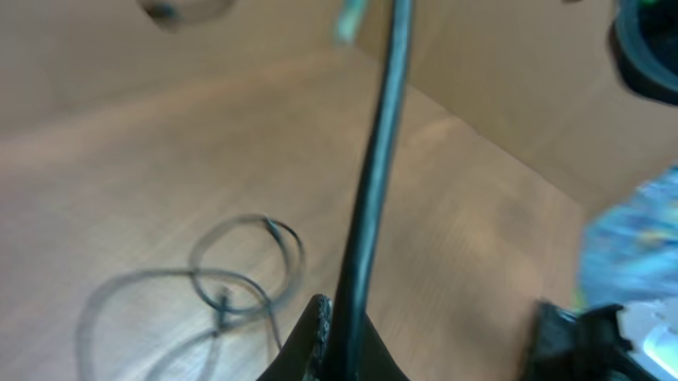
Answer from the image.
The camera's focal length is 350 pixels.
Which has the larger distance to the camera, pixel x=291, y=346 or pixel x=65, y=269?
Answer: pixel x=65, y=269
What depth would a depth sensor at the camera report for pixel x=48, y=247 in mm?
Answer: 391 millimetres
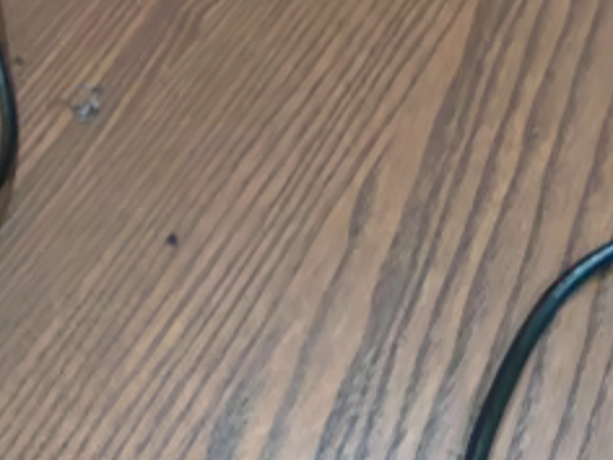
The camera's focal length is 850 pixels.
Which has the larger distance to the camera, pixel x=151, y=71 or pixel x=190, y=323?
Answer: pixel x=151, y=71
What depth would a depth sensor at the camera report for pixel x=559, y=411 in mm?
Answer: 187 millimetres
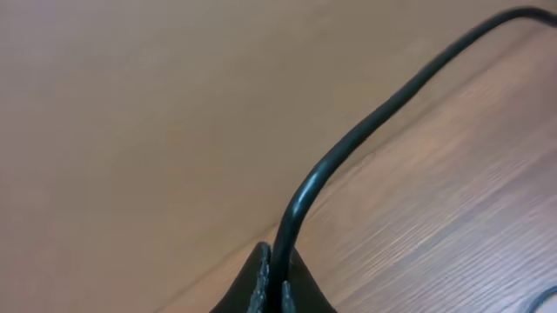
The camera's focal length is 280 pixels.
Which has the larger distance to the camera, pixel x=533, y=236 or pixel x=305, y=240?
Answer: pixel x=305, y=240
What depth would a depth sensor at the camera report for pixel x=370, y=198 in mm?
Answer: 411 millimetres
